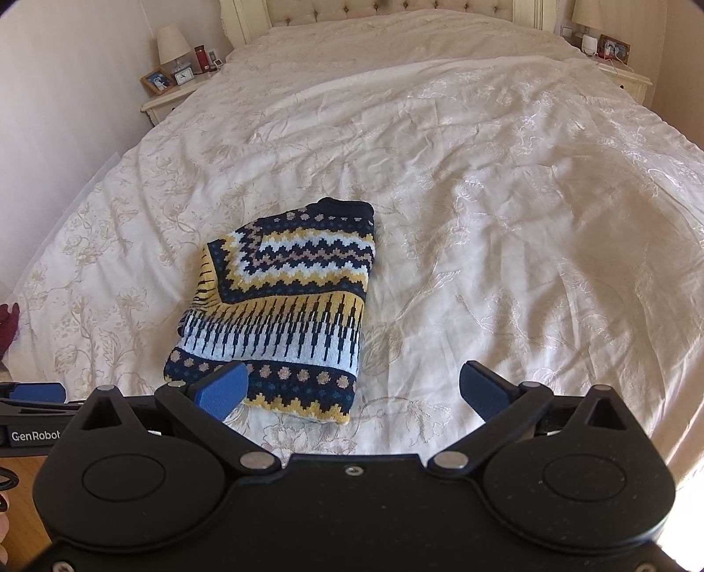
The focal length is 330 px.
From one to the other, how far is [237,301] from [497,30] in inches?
58.60

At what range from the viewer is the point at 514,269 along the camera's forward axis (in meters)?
0.360

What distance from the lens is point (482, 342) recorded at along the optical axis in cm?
31.8

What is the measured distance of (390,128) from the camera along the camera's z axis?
0.580 meters

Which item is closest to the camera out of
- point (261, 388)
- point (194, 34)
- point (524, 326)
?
point (261, 388)

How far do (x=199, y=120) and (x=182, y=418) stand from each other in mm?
956

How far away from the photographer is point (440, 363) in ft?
1.015

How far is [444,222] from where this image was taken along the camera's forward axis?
415 mm

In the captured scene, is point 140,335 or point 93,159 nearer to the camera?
point 140,335

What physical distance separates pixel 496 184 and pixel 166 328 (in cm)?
51.2

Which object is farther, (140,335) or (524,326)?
(140,335)

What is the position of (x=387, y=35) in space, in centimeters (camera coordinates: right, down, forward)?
(12.6, -102.1, 102.7)

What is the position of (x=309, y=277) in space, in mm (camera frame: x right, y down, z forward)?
(-51, -13, 364)

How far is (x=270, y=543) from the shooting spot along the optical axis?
0.037 meters

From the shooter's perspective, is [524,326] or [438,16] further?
[438,16]

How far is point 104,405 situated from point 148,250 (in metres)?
0.488

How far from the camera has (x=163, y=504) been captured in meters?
0.039

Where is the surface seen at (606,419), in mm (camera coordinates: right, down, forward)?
(69, 36, 66)

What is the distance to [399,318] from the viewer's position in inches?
13.50

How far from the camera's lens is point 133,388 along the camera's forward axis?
0.328 m

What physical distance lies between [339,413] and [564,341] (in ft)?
0.791

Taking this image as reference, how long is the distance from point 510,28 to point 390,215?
136.4 centimetres

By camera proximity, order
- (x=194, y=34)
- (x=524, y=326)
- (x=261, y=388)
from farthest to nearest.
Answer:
(x=194, y=34) → (x=524, y=326) → (x=261, y=388)
